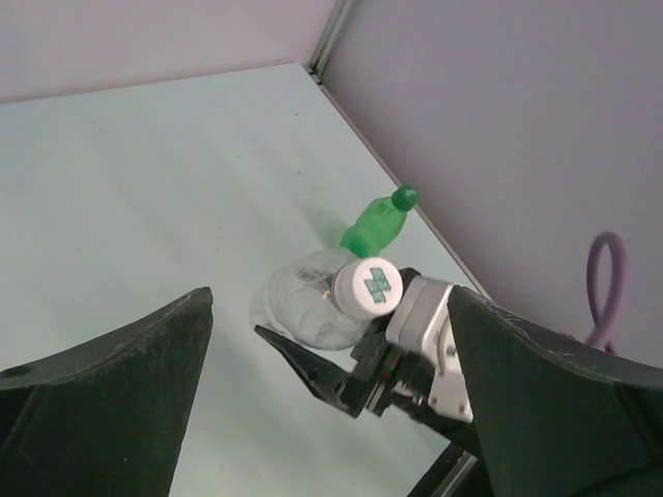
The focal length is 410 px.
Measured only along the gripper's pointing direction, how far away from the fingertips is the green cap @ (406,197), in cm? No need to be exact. Around 30 centimeters to go.
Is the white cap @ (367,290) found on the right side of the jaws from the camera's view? Yes
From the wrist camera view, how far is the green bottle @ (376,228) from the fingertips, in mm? About 424 millimeters from the green bottle @ (376,228).
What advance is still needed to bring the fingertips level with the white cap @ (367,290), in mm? About 32 millimeters.
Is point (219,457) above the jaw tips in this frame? No.
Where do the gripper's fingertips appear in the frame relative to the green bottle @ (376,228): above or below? The gripper's fingertips appear below the green bottle @ (376,228) in the frame.
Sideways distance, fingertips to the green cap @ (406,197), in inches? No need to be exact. 4 inches right to line up with the green cap @ (406,197).
